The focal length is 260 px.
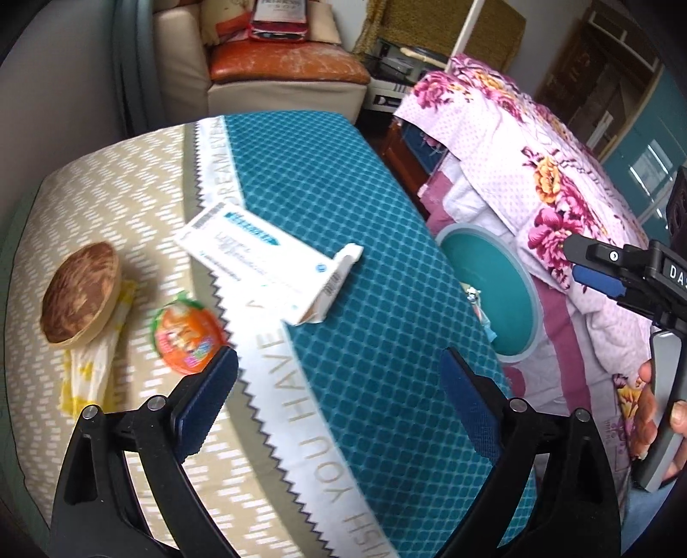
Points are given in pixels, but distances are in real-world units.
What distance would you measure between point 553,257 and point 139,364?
0.577m

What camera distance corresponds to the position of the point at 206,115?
766mm

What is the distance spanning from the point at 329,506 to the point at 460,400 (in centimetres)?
13.3

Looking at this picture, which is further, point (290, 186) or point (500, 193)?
point (500, 193)

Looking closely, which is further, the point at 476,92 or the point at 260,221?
the point at 476,92

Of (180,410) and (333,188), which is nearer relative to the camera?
(180,410)

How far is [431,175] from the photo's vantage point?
0.640 m

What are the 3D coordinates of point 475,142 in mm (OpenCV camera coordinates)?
(309, -305, 473)

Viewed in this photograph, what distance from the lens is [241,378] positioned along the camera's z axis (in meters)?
0.167

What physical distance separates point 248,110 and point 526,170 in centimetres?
93.1

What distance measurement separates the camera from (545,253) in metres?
0.357

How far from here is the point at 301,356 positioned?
0.609 feet

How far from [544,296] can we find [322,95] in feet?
3.266

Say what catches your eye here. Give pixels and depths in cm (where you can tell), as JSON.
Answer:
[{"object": "round lid", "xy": [185, 335], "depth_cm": 15.1}, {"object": "bowl", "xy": [79, 292]}, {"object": "box", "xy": [257, 257], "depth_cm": 19.1}, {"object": "tablecloth", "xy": [343, 266], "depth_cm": 19.9}]

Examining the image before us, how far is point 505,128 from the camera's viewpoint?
427 millimetres

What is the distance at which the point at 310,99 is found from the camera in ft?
2.816

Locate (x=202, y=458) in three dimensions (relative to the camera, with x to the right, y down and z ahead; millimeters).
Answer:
(-91, 122, 132)

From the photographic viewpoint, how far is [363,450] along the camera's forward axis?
0.160 meters
